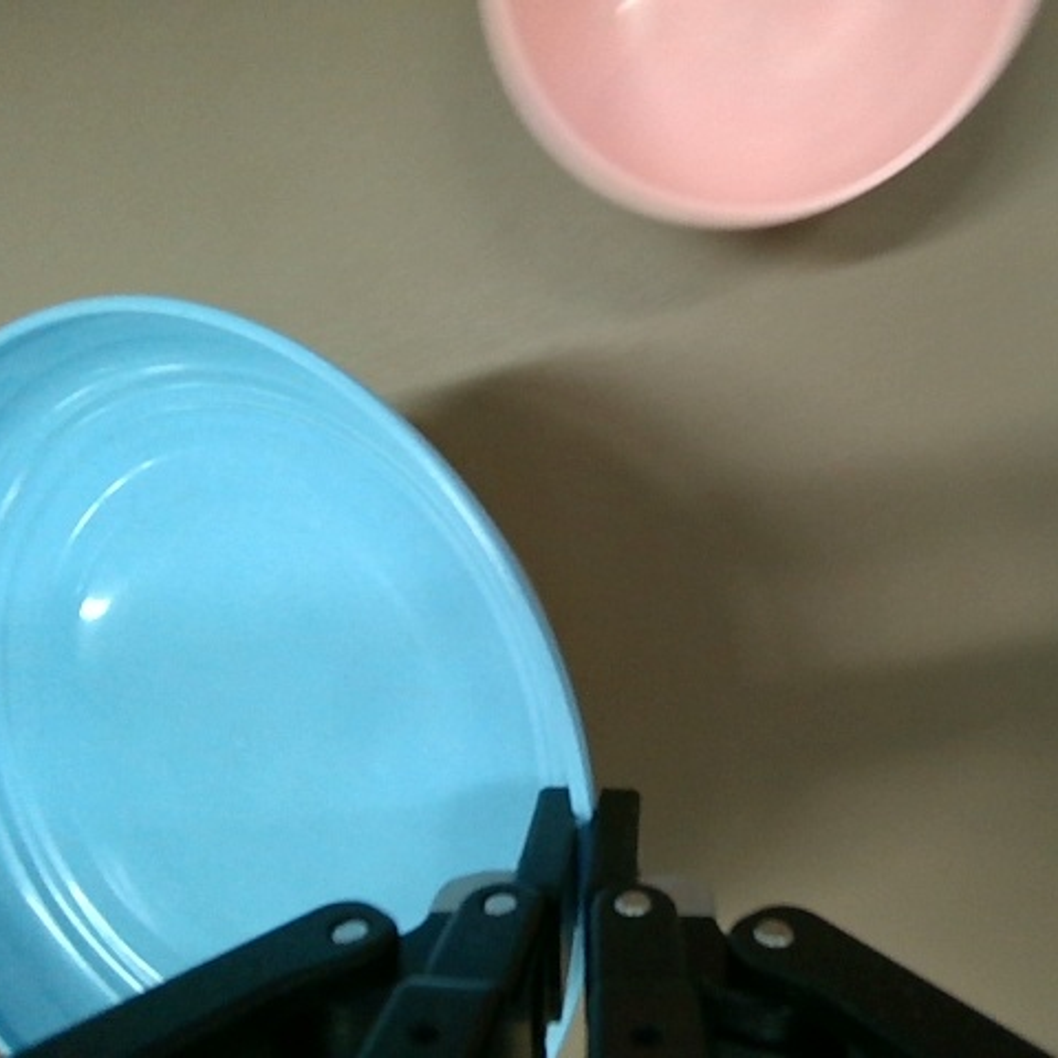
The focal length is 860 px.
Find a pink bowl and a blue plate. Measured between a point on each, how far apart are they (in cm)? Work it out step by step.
Pink bowl: at (699, 111), depth ≈ 24.5 cm
Blue plate: at (254, 688), depth ≈ 19.0 cm
Difference across the image ≈ 18.7 cm
Depth difference = 24.5 - 19.0 = 5.5 cm
Straight-line distance = sqrt(difference across the image^2 + depth difference^2) = sqrt(18.7^2 + 5.5^2) = 19.5 cm
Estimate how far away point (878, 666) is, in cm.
27.7
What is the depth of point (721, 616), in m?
0.285
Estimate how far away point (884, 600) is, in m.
0.273
